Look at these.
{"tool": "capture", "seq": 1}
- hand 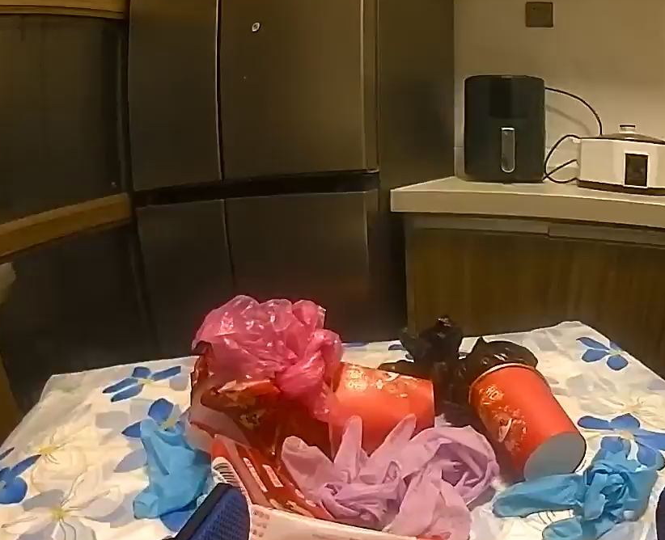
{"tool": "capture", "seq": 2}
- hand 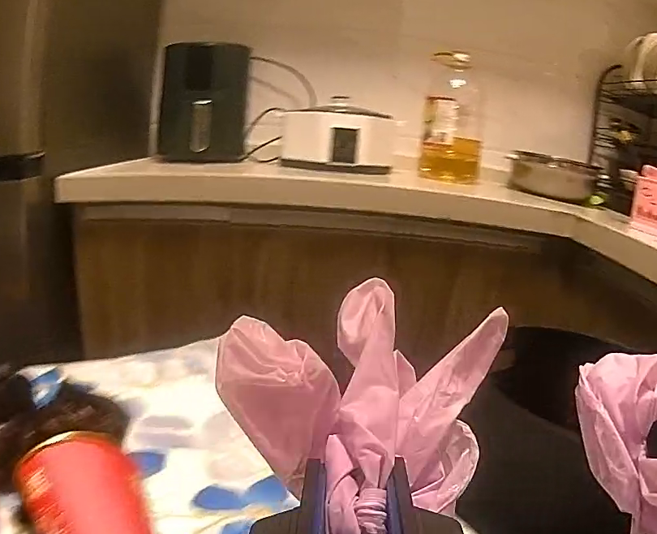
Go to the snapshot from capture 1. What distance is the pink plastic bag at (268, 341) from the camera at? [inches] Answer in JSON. {"value_in": 14.3}
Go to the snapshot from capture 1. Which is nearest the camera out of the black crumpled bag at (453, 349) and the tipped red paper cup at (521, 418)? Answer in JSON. {"value": "tipped red paper cup"}
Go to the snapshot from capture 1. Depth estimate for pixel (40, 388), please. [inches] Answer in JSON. {"value_in": 45.5}
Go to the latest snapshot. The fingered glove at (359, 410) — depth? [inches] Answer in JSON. {"value_in": 4.6}
